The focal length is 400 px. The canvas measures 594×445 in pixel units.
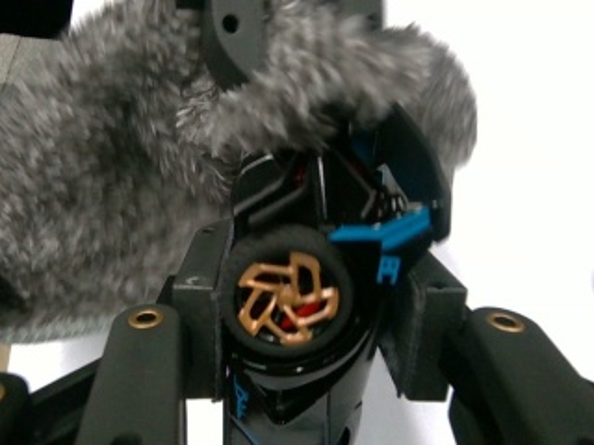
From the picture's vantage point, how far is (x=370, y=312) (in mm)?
79

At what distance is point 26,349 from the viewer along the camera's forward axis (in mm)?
172

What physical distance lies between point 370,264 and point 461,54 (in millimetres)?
316

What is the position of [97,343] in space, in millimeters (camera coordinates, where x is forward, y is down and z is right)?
(178, 56, -93)

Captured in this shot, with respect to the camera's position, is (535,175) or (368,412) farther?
(535,175)

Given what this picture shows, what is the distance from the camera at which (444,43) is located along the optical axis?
342 millimetres

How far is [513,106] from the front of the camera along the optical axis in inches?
11.95

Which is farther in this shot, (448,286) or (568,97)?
(568,97)

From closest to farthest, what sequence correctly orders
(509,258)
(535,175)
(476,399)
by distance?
(476,399) < (509,258) < (535,175)

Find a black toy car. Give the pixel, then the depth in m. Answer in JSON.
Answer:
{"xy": [284, 301], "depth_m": 0.076}

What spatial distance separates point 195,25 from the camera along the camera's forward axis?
0.387 feet

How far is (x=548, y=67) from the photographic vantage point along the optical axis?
1.103ft

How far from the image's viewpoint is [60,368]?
0.17m

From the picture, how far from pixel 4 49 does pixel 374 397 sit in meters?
1.68

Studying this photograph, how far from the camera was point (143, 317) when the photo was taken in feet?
0.21

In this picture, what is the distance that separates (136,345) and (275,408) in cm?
4.1

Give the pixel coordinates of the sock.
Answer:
(97,186)

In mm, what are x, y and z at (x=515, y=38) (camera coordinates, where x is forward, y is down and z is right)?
(357, -156, 182)

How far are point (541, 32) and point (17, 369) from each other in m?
0.45
